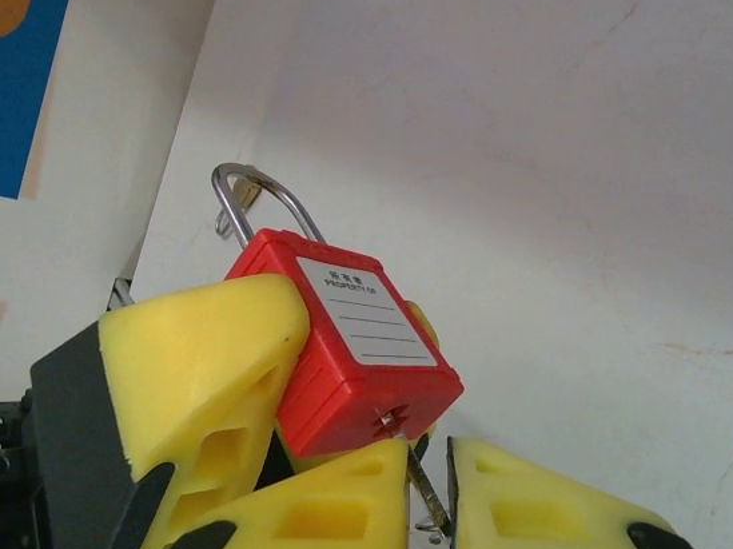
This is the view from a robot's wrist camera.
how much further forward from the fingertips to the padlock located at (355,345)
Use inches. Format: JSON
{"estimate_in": 0.6}
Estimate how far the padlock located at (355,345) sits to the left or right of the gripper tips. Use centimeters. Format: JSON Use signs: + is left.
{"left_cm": 1.5}
